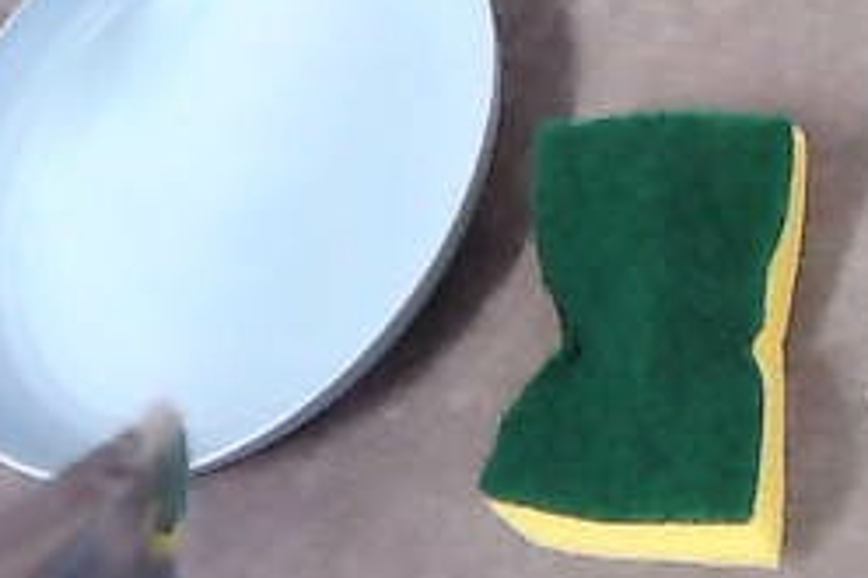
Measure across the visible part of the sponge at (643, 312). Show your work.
True span ≈ 10.3 cm
Endpoints: (628, 554), (657, 113)
Span in pixels = √((657 − 628)² + (554 − 113)²) = 442 px
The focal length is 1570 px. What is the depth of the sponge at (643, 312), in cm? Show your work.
Distance from the camera = focal length × true span ÷ span in pixels = 1570 × 10.3 ÷ 442 = 36.6 cm
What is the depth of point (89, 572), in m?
0.105
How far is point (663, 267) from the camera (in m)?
0.364
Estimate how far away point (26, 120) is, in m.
0.500
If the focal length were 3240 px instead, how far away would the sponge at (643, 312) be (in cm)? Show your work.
Distance from the camera = focal length × true span ÷ span in pixels = 3240 × 10.3 ÷ 442 = 75.5 cm
